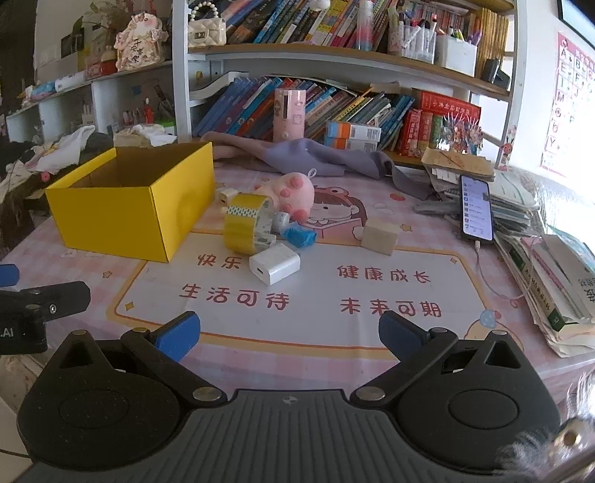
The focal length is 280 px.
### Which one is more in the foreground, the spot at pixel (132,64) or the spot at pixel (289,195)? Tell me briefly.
The spot at pixel (289,195), I think.

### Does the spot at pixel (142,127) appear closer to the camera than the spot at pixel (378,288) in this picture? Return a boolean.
false

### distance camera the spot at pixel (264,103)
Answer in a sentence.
The camera is 713 millimetres from the spot at pixel (264,103).

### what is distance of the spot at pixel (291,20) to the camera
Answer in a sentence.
That's 565 millimetres.

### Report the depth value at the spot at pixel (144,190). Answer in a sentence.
That's 300 millimetres.

